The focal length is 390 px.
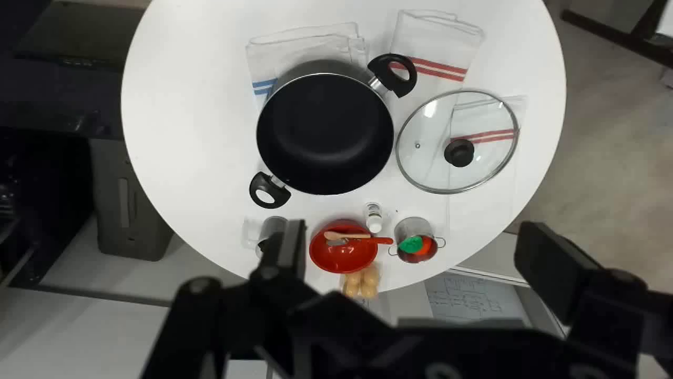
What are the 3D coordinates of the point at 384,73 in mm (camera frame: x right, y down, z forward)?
(75, -188, 616)

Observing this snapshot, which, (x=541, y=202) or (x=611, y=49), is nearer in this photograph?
(x=611, y=49)

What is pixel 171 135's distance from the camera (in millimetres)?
799

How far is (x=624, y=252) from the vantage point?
87.82 inches

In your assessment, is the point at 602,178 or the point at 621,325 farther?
the point at 602,178

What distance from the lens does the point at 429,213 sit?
93.5cm

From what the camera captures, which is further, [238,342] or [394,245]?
[394,245]

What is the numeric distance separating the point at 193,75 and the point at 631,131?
1.923 metres

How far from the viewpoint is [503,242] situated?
187.2 cm

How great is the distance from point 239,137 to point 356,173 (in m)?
0.254

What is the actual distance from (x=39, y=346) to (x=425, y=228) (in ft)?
4.035

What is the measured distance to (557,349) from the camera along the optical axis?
84 millimetres

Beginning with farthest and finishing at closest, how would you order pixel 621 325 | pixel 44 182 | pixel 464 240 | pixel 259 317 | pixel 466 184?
pixel 44 182
pixel 464 240
pixel 466 184
pixel 259 317
pixel 621 325

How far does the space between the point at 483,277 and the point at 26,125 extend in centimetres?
171.9

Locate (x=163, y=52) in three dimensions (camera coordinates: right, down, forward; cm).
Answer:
(-31.5, -25.0, 69.7)

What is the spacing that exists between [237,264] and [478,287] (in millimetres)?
1210

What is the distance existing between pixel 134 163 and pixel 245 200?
0.817 ft

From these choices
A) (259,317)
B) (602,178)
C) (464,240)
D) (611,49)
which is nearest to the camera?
(259,317)

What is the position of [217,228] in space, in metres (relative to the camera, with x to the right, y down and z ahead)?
(-0.297, 0.093, 0.954)

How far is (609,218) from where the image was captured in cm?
207.6

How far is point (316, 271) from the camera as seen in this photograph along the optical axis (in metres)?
1.074

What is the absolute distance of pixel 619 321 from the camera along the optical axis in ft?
0.295

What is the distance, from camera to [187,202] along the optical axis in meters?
0.902
